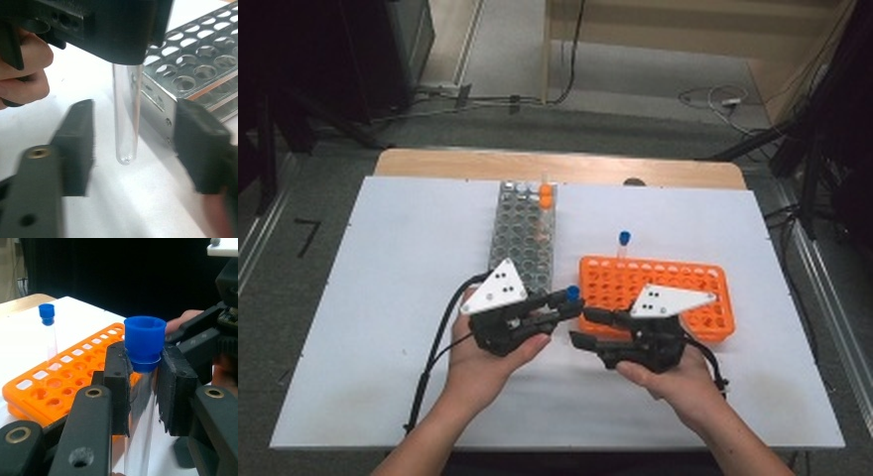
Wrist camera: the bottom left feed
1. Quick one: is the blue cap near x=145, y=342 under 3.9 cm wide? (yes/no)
Yes.
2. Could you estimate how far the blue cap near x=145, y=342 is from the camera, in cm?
About 9.0 cm.
